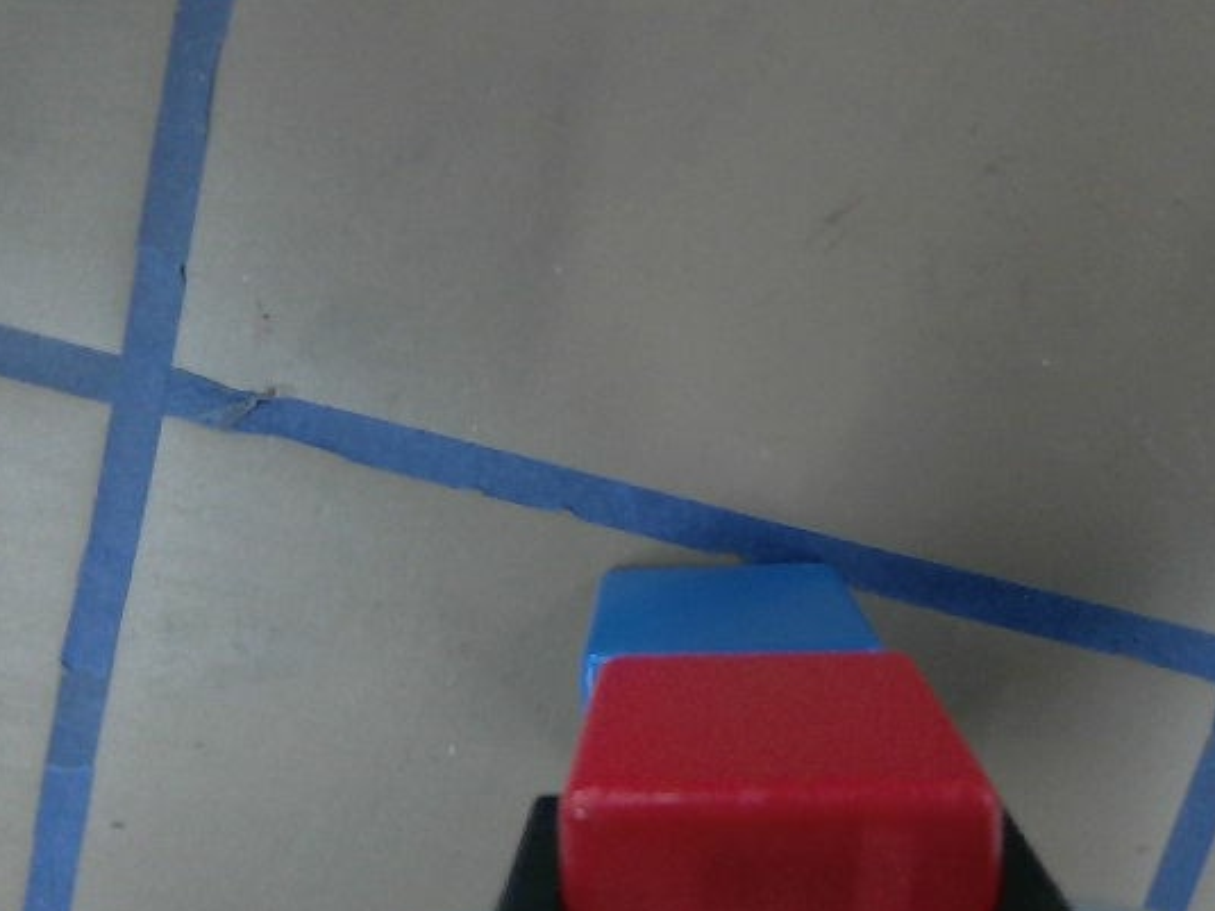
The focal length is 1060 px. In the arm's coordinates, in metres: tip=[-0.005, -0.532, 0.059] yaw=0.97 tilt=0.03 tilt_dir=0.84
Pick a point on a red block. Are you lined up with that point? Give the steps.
Red block: at (782, 834)
Where the gripper would land: (761, 848)
Error right in the image ≈ 0.000 m
Error up in the image ≈ 0.017 m
Image right, in the arm's axes = (cos(yaw), sin(yaw)) = (cos(0.97), sin(0.97)) = (0.565, 0.825)
Image up, in the arm's axes = (-sin(yaw), cos(yaw)) = (-0.825, 0.565)
Move = error right × image right + error up × image up = 0.000 × (0.565, 0.825) + 0.017 × (-0.825, 0.565) = (-0.014, 0.010) m
Target = tip + move = (-0.005, -0.532) + (-0.014, 0.010) = (-0.019, -0.522) m
Length of the move = √((-0.014)² + 0.010²) = 0.017 m
Lined up (within 0.02 m)? 0.017 < 0.02, so yes
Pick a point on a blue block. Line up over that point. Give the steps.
Blue block: at (723, 612)
Where the gripper would land: (761, 848)
Error right in the image ≈ -0.003 m
Error up in the image ≈ 0.029 m
Image right, in the arm's axes = (cos(yaw), sin(yaw)) = (cos(0.97), sin(0.97)) = (0.565, 0.825)
Image up, in the arm's axes = (-sin(yaw), cos(yaw)) = (-0.825, 0.565)
Move = error right × image right + error up × image up = -0.003 × (0.565, 0.825) + 0.029 × (-0.825, 0.565) = (-0.026, 0.014) m
Target = tip + move = (-0.005, -0.532) + (-0.026, 0.014) = (-0.031, -0.518) m
Length of the move = √((-0.026)² + 0.014²) = 0.030 m
Lined up before the move (within 0.02 m)? 0.030 ≥ 0.02, so no
